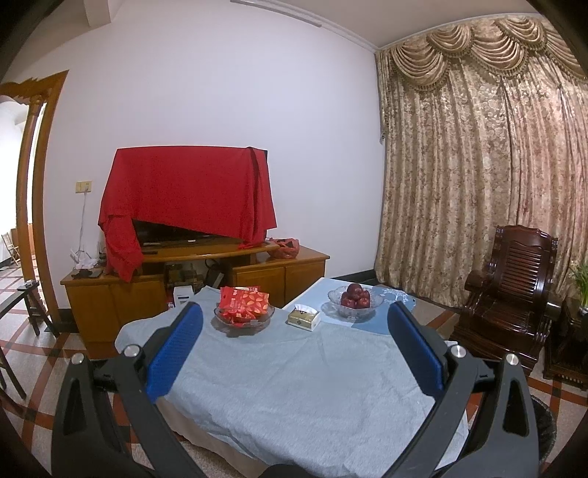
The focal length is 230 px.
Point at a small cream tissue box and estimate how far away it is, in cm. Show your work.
Location: (305, 317)
Opposite edges: (289, 312), (319, 322)
Size in pixels = √((319 - 289)² + (322 - 312)²) = 32 px
Real size ≈ 13.4 cm
Distance = focal length · real size / size in pixels = 230 · 13.4 / 32 = 96.3 cm
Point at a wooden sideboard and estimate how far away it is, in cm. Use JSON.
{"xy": [125, 302], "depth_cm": 115.0}
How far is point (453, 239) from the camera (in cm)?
202.5
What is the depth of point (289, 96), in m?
1.919
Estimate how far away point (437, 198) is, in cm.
215.7
